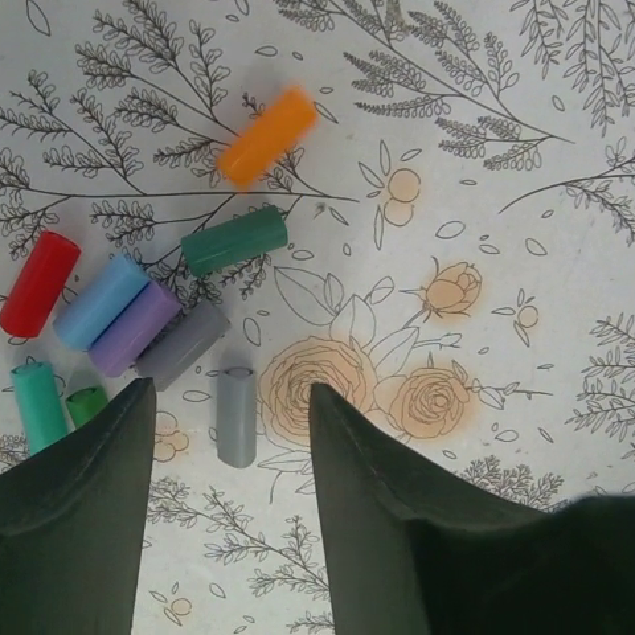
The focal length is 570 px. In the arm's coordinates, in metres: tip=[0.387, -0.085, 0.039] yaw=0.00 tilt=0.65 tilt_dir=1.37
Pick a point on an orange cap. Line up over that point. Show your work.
Orange cap: pixel (271, 135)
Where the gripper would land: (222, 357)
Gap right in the image: about 0.014 m
Gap up in the image: about 0.067 m
Image right, in the arm's axes = (cos(yaw), sin(yaw)) = (cos(0.00), sin(0.00)) = (1.000, 0.000)
Image up, in the arm's axes = (-sin(yaw), cos(yaw)) = (0.000, 1.000)
Move = gap right * image right + gap up * image up = 0.014 * (1.000, 0.000) + 0.067 * (0.000, 1.000) = (0.014, 0.067) m
New position = tip + move = (0.387, -0.085) + (0.014, 0.067) = (0.401, -0.018) m
Distance to move = sqrt(0.014^2 + 0.067^2) = 0.068 m
Already lined up (within 0.02 m)? 0.068 >= 0.02, so no
